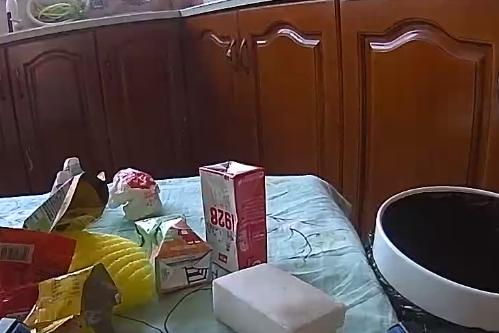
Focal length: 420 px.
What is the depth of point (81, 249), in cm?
30.0
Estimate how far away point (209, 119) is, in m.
1.591
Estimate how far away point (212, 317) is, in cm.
29.1
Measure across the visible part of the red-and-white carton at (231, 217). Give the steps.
Actual size ≈ 5.5 cm
Endpoints: (203, 220), (266, 214)
Size in pixels = √((266 − 203)² + (220 − 214)²) = 63 px
